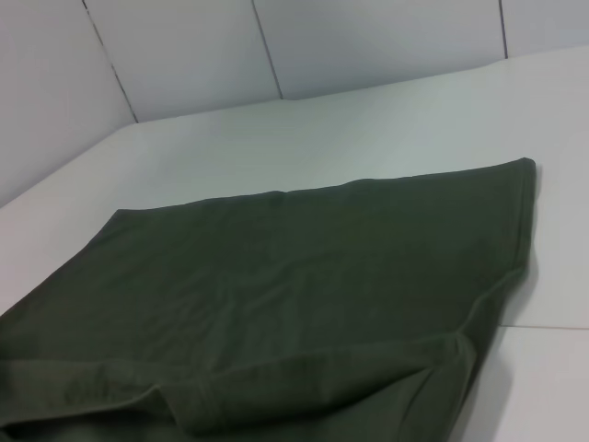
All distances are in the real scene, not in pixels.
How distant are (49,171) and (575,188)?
912 millimetres

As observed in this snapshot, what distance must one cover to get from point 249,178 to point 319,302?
0.329 metres

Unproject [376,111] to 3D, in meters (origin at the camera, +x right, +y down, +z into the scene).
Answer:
(0.114, -0.165, 0.829)

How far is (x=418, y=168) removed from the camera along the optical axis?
62.1cm

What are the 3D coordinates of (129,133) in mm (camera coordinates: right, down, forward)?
(-351, -186, 1155)

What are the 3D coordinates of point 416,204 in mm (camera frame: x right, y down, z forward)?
(115, -18, 549)

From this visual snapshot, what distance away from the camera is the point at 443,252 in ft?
1.524

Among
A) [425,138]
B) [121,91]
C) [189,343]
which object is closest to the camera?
[189,343]

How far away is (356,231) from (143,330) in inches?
8.50

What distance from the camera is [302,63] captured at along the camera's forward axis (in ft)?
3.242

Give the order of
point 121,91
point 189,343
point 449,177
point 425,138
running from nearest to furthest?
point 189,343 → point 449,177 → point 425,138 → point 121,91

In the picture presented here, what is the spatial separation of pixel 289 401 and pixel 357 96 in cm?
68.4

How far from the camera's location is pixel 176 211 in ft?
2.359

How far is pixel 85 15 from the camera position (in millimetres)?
1114

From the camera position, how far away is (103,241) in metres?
0.698

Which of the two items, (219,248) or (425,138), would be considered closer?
(219,248)

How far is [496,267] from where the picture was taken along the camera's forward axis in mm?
425

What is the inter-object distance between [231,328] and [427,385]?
197 millimetres

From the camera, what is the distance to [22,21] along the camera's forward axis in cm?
100.2

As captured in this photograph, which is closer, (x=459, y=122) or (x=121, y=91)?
(x=459, y=122)

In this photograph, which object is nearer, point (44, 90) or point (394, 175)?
point (394, 175)

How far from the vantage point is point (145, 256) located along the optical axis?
626 millimetres

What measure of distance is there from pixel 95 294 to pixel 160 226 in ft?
0.441
